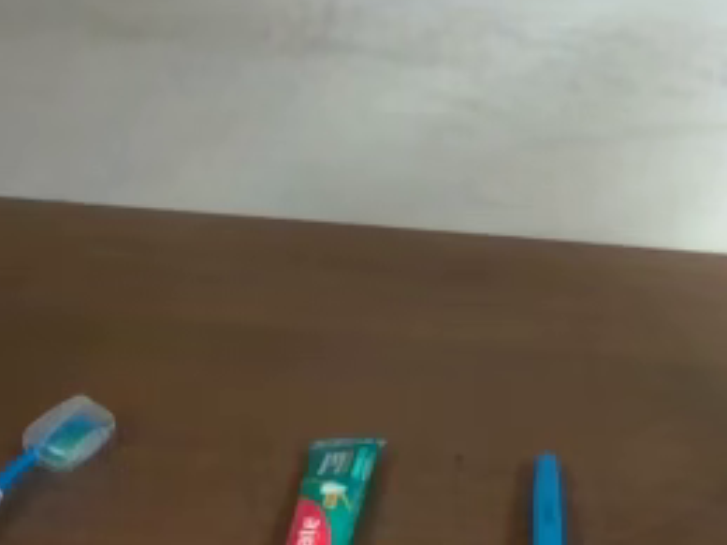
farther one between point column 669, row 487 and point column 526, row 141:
point column 526, row 141
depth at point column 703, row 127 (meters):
0.570
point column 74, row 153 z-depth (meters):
0.659
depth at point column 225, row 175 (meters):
0.646
